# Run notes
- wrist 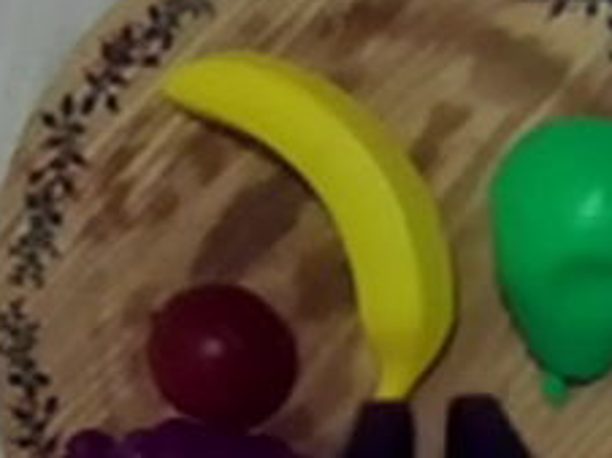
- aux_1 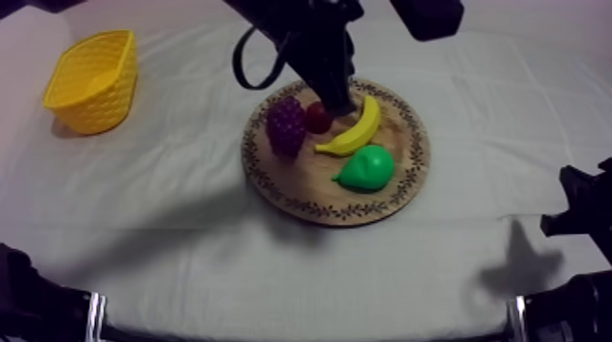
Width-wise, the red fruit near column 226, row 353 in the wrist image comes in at 2.2 inches.
